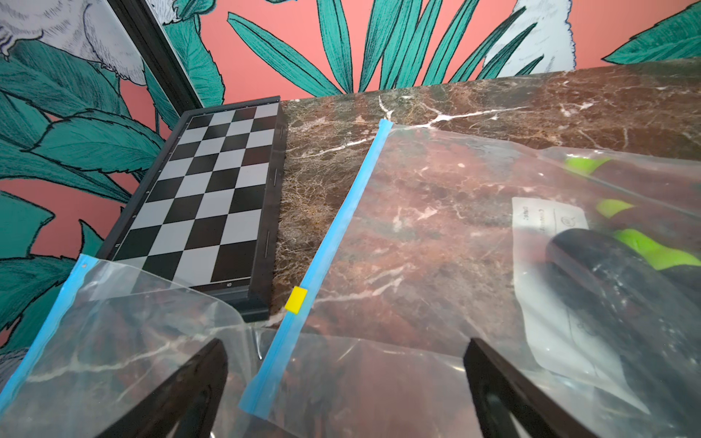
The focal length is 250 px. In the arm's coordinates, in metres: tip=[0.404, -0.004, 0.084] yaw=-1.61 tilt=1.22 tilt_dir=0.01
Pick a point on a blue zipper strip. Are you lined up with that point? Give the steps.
Blue zipper strip: pixel (261, 390)
Going straight down, the gripper lands at: (358, 387)
Error right in the image ~ -0.060 m
Error up in the image ~ 0.001 m
Image right, in the arm's axes = (cos(yaw), sin(yaw)) = (cos(-1.61), sin(-1.61)) = (-0.039, -0.999)
Image up, in the arm's axes = (-sin(yaw), cos(yaw)) = (0.999, -0.039)
Move = error right * image right + error up * image up = -0.060 * (-0.039, -0.999) + 0.001 * (0.999, -0.039) = (0.003, 0.060) m
Target = tip + move = (0.404, -0.004) + (0.003, 0.060) = (0.407, 0.056) m
Length of the move = sqrt(0.003**2 + 0.060**2) = 0.060 m
Lined up (within 0.02 m)? 0.060 >= 0.02, so no
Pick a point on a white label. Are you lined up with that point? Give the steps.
White label: pixel (570, 352)
Going straight down, the gripper lands at: (358, 387)
Error right in the image ~ 0.126 m
Error up in the image ~ 0.014 m
Image right, in the arm's axes = (cos(yaw), sin(yaw)) = (cos(-1.61), sin(-1.61)) = (-0.039, -0.999)
Image up, in the arm's axes = (-sin(yaw), cos(yaw)) = (0.999, -0.039)
Move = error right * image right + error up * image up = 0.126 * (-0.039, -0.999) + 0.014 * (0.999, -0.039) = (0.009, -0.126) m
Target = tip + move = (0.404, -0.004) + (0.009, -0.126) = (0.413, -0.130) m
Length of the move = sqrt(0.009**2 + (-0.126)**2) = 0.126 m
Lined up (within 0.02 m)? 0.126 >= 0.02, so no
